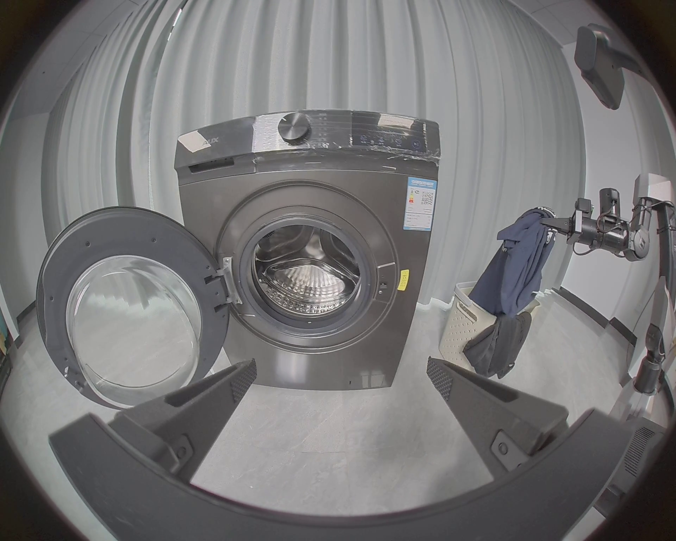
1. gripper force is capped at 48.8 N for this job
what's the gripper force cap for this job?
the gripper force is capped at 48.8 N.
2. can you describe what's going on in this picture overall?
a dark front-loading washer stands open and looks empty, with a basket of dark clothes off to its right. a robot arm on the right is holding up a piece of navy clothing, and two gripper fingers reach in from the bottom. the floor is pale.
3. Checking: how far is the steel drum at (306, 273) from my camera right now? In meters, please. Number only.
0.739
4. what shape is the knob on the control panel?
round
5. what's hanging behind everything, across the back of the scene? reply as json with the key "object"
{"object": "curtain"}
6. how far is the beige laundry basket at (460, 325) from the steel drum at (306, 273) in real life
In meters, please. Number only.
0.656
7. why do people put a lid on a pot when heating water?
a lid traps heat and steam, so the water boils faster.
